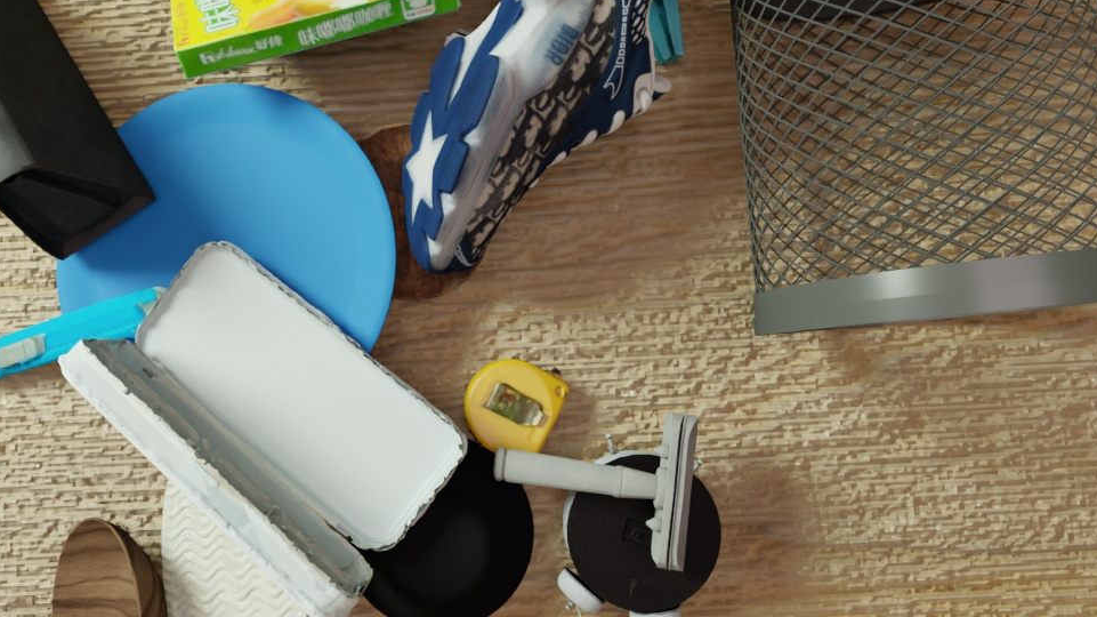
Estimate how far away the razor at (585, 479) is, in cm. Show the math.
Opposite edges: (494, 473), (694, 473)
Physical size across the view: about 11.9 cm
Size in the image = 694 - 494 = 200 px
Focal length: about 1050 px
Distance from the camera = focal length * physical size / size in the image = 1050 * 11.9 / 200 = 62.5 cm
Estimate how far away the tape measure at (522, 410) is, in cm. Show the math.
Opposite edges: (464, 392), (569, 392)
Physical size across the view: about 6.6 cm
Size in the image = 569 - 464 = 105 px
Distance from the camera = focal length * physical size / size in the image = 1050 * 6.6 / 105 = 66.0 cm
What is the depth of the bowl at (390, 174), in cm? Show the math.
Opposite edges: (367, 135), (438, 296)
Physical size across the view: about 11.4 cm
Size in the image = sqrt((438 - 367)^2 + (296 - 135)^2) = 176 px
Distance from the camera = focal length * physical size / size in the image = 1050 * 11.4 / 176 = 68.0 cm
